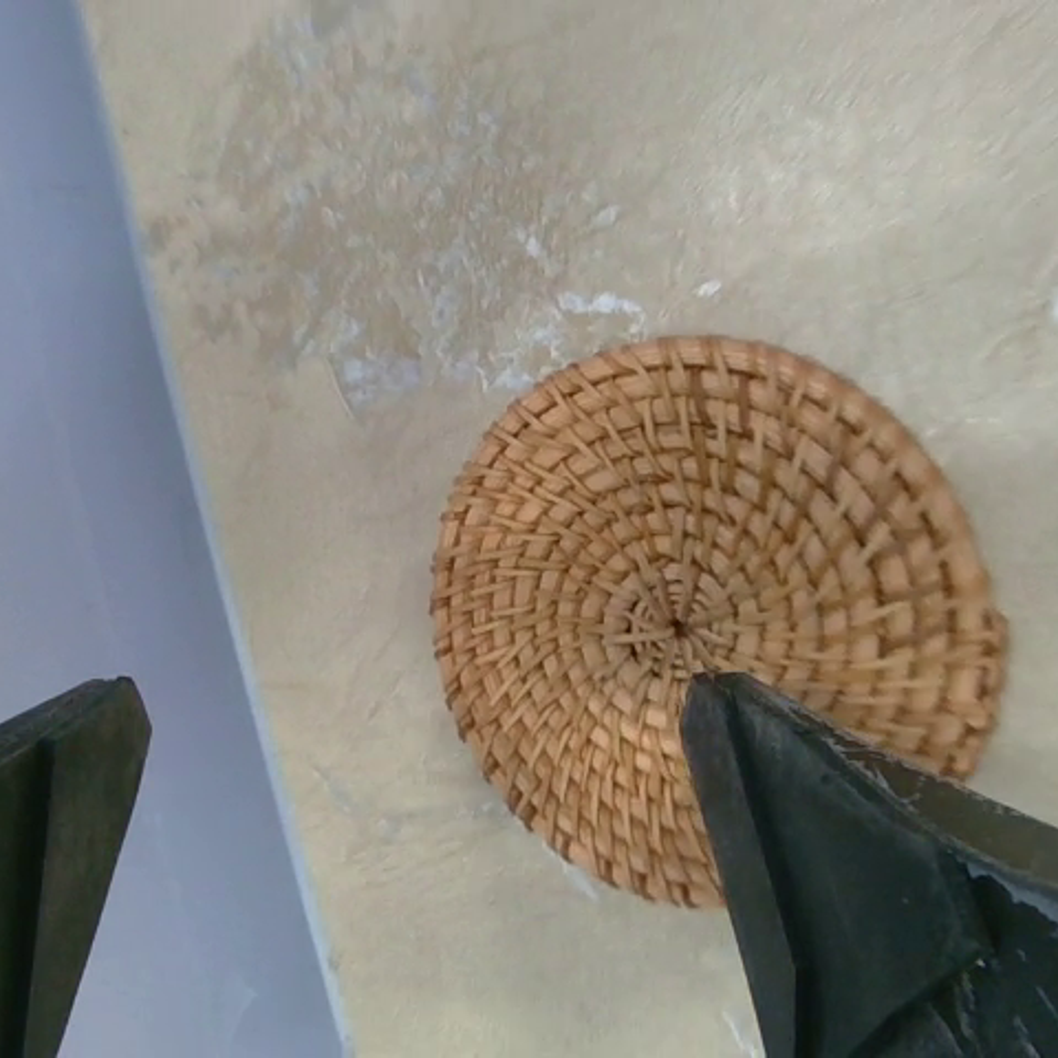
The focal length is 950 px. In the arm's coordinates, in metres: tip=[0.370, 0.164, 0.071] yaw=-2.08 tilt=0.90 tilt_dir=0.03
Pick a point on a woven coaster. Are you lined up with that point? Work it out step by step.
Woven coaster: at (704, 523)
Spot straight below the gripper: (559, 646)
Gap right in the picture ≈ 0.028 m
Gap up in the picture ≈ 0.025 m
Picture right, in the arm's axes = (cos(yaw), sin(yaw)) = (cos(-2.08), sin(-2.08)) = (-0.487, -0.873)
Picture up, in the arm's axes = (-sin(yaw), cos(yaw)) = (0.873, -0.487)
Move = gap right × picture right + gap up × picture up = 0.028 × (-0.487, -0.873) + 0.025 × (0.873, -0.487) = (0.008, -0.037) m
Target = tip + move = (0.370, 0.164) + (0.008, -0.037) = (0.378, 0.127) m
Distance to move = √(0.008² + (-0.037)²) = 0.038 m
Lined up (within 0.02 m)? 0.038 ≥ 0.02, so no
